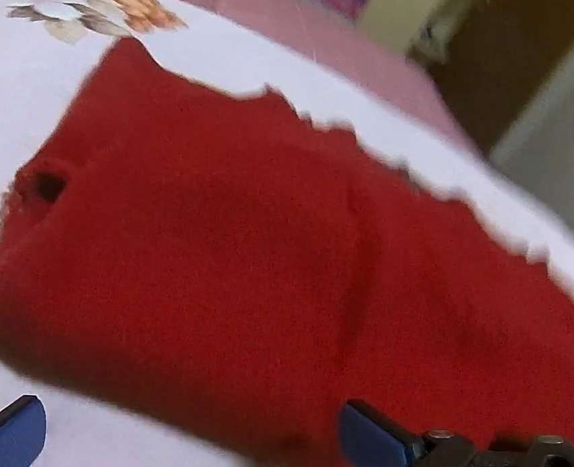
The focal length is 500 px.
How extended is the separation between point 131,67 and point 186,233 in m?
0.135

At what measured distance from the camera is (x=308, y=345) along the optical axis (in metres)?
0.185

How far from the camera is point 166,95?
269 mm

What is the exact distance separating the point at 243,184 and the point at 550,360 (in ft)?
0.747

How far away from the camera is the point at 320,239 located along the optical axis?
0.221 meters

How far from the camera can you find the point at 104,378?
146mm

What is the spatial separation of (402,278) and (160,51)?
24.7 centimetres

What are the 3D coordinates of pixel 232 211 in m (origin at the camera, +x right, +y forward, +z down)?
(-0.022, 0.204, -0.009)

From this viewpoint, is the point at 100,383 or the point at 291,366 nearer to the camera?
the point at 100,383

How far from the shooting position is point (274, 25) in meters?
1.502

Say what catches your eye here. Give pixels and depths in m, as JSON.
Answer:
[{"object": "red garment", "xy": [261, 262], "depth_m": 0.198}]

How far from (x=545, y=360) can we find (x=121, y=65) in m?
0.312

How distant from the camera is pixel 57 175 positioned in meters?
0.183

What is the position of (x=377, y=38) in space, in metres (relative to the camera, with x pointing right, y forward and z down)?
(0.527, 2.608, -1.070)

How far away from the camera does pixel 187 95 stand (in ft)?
0.941

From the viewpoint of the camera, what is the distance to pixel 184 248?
0.599 feet

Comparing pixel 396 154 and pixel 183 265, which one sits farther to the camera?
pixel 396 154
